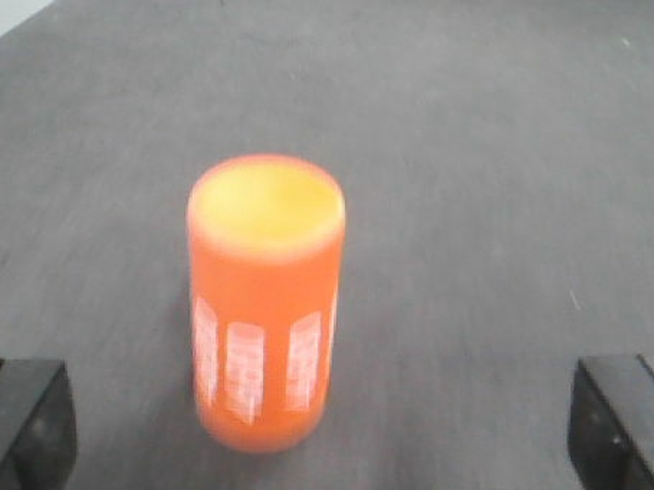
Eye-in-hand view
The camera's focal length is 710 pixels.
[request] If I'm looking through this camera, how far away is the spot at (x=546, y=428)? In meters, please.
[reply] It's roughly 0.248 m from the lens.
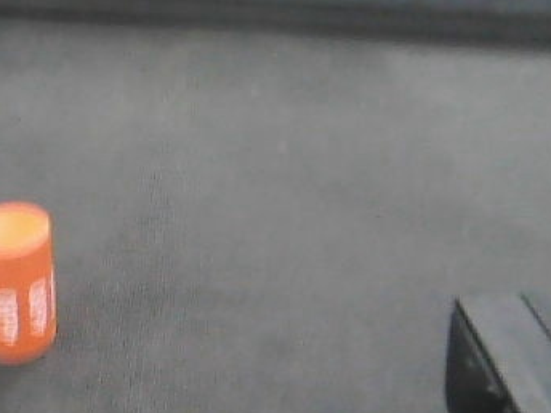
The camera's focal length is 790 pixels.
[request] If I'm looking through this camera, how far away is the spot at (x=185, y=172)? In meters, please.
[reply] It's roughly 0.663 m from the lens.
